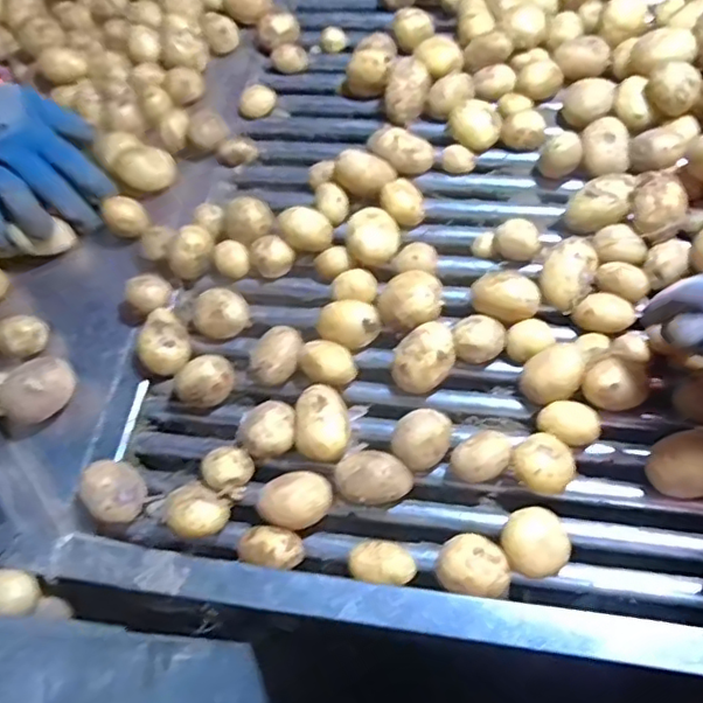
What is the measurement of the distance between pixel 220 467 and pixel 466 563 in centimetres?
19.2

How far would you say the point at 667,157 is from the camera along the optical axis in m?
0.52

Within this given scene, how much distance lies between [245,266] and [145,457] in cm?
18.0

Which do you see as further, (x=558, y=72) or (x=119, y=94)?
(x=119, y=94)

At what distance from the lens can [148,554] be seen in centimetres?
45.0

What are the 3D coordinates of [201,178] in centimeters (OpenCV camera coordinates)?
(-14.2, -16.7, 66.1)

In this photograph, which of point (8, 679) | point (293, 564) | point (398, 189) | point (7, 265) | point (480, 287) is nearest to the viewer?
point (8, 679)

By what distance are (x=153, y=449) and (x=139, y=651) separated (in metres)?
0.26

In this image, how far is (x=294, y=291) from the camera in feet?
1.89

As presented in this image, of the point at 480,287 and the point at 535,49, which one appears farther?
the point at 535,49

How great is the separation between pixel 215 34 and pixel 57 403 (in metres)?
0.41

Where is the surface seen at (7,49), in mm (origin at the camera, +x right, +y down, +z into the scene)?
(-361, -319, 754)

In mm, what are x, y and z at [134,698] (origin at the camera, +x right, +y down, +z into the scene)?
(-94, 153, 293)

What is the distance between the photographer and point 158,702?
315mm

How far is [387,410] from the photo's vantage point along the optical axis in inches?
20.41

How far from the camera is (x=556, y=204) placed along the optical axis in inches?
22.49

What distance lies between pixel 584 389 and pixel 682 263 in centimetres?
12.6

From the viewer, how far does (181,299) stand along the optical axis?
598mm

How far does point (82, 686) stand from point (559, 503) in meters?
0.32

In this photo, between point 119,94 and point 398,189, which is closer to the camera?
point 398,189

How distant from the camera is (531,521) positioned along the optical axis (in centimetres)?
42.5

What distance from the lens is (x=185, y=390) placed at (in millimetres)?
527

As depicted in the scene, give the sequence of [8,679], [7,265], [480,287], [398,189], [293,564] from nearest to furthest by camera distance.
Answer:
[8,679] → [293,564] → [480,287] → [398,189] → [7,265]
